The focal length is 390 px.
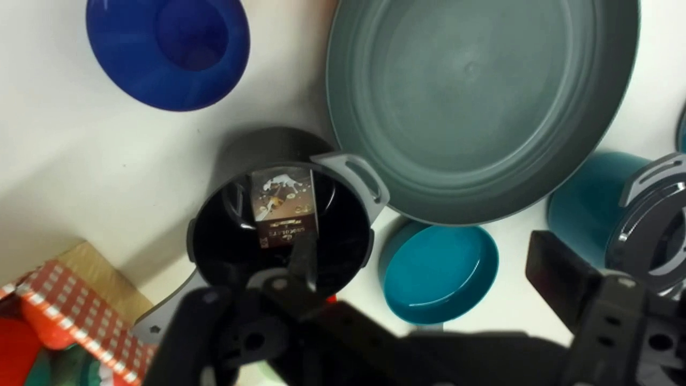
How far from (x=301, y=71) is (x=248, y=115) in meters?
0.052

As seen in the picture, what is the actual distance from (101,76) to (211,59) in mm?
74

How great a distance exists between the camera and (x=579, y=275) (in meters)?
0.126

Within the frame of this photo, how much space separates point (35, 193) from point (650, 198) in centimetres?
46.5

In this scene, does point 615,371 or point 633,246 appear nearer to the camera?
point 615,371

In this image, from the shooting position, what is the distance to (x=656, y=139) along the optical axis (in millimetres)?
399

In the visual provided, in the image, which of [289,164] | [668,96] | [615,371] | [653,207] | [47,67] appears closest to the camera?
[615,371]

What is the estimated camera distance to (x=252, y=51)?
11.12 inches

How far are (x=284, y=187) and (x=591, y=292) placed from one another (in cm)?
21.8

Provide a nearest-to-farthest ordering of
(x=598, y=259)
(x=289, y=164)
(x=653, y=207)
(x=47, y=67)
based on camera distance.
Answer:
(x=289, y=164), (x=47, y=67), (x=653, y=207), (x=598, y=259)

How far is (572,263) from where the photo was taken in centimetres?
12.8

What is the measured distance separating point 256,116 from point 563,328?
0.441 metres

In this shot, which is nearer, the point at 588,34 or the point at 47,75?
the point at 47,75

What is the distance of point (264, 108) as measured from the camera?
30.1 centimetres

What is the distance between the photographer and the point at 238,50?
0.232 metres

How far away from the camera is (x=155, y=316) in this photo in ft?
0.895

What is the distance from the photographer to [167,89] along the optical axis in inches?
9.20

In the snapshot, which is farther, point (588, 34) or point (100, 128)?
point (588, 34)

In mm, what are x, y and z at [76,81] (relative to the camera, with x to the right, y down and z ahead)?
(-180, -76, 265)

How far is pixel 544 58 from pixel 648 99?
0.130m

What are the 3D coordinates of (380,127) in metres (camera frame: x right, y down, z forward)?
(0.030, -0.055, 0.323)

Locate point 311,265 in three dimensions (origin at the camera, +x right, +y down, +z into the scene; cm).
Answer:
(-1.1, 2.4, 13.3)

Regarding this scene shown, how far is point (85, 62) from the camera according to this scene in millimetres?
262
